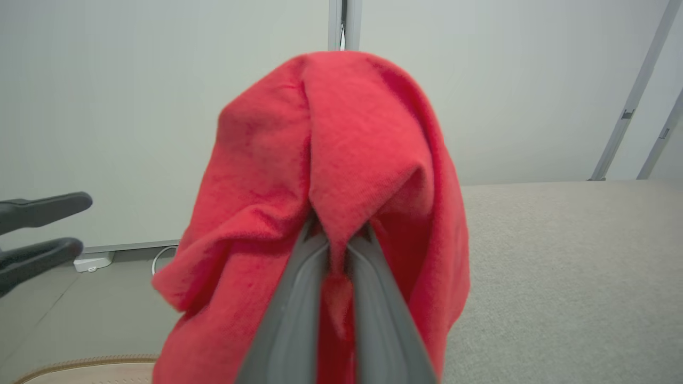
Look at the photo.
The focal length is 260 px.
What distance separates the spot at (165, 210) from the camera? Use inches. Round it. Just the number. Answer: 29
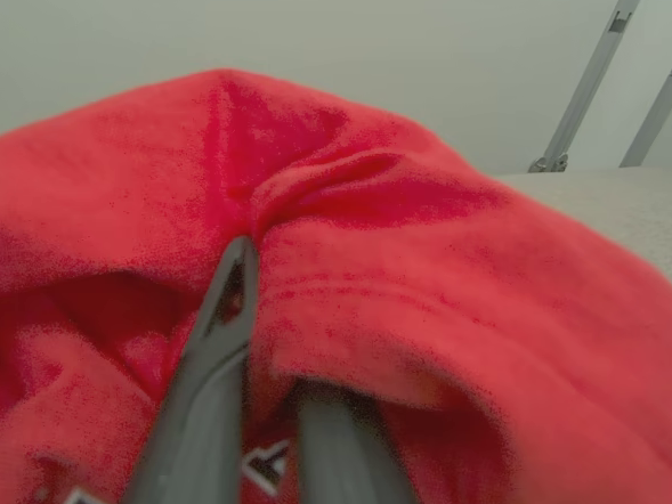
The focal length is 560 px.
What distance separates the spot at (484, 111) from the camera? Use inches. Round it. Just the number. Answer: 36
